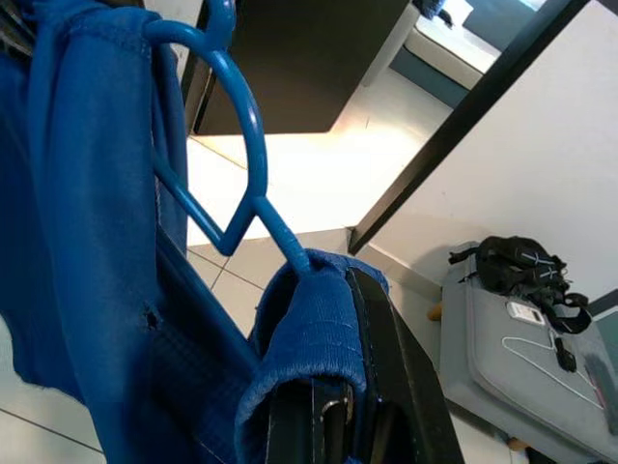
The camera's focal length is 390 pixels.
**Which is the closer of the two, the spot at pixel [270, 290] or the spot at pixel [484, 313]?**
the spot at pixel [270, 290]

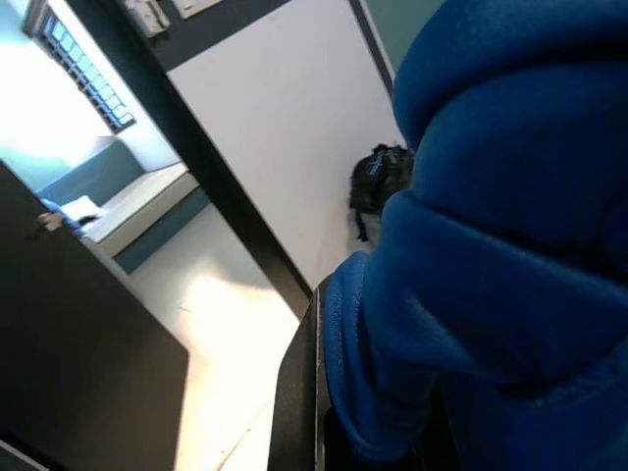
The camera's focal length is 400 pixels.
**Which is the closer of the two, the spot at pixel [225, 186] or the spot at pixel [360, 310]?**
the spot at pixel [360, 310]

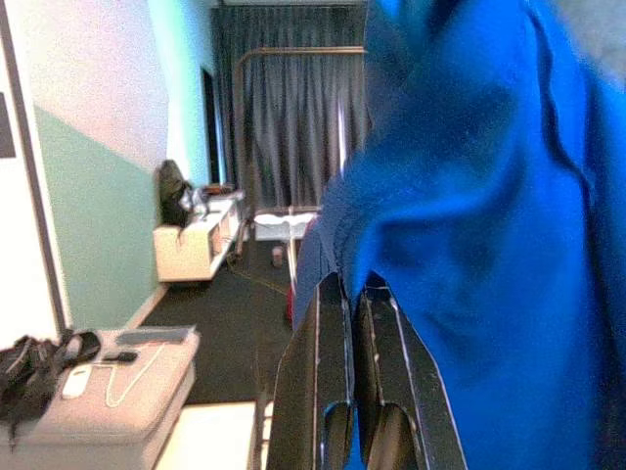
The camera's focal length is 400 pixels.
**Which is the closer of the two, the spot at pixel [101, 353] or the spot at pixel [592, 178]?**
the spot at pixel [592, 178]

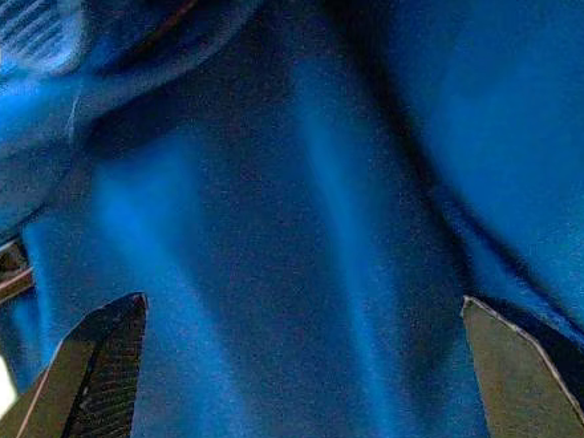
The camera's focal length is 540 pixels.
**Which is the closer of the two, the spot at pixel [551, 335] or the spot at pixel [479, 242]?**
the spot at pixel [551, 335]

